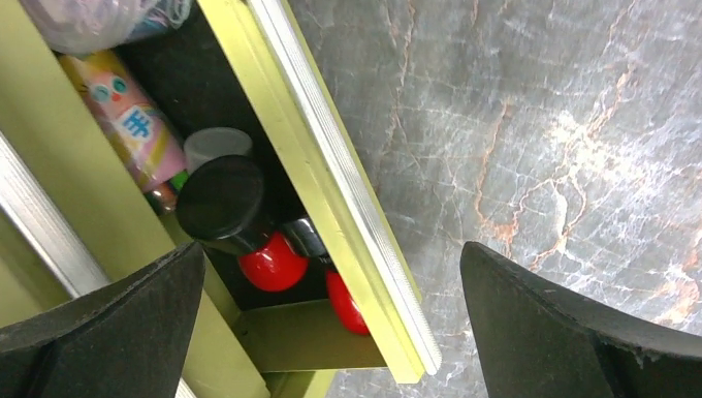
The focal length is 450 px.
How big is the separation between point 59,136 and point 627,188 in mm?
233

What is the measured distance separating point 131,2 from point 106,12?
11 millimetres

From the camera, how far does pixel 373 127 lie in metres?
0.225

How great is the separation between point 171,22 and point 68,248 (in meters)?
0.109

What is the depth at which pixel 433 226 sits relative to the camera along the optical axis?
244mm

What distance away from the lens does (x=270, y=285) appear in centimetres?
22.8

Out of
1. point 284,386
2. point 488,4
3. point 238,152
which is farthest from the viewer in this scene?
point 284,386

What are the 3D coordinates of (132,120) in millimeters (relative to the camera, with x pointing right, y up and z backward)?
(-102, 37, -204)

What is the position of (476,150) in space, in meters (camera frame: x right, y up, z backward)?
(0.060, 0.023, -0.214)

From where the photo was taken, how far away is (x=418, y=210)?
0.241m

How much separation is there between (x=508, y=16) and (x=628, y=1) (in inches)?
1.64

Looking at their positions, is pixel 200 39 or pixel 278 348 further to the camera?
pixel 278 348

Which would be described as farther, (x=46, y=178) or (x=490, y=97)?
(x=490, y=97)

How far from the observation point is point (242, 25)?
0.140 m

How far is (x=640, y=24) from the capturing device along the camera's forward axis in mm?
169

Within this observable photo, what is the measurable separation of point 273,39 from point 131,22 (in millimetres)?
61

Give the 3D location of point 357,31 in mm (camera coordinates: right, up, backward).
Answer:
(3, 77, -204)

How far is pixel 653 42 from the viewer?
0.171 m

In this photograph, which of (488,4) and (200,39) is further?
(200,39)

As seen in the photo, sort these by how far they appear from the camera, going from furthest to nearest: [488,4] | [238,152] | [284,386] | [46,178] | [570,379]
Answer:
[284,386], [238,152], [488,4], [46,178], [570,379]

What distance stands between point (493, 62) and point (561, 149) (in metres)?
0.050

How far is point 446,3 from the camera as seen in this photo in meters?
0.186

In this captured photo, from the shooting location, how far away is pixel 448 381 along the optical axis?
30.2cm
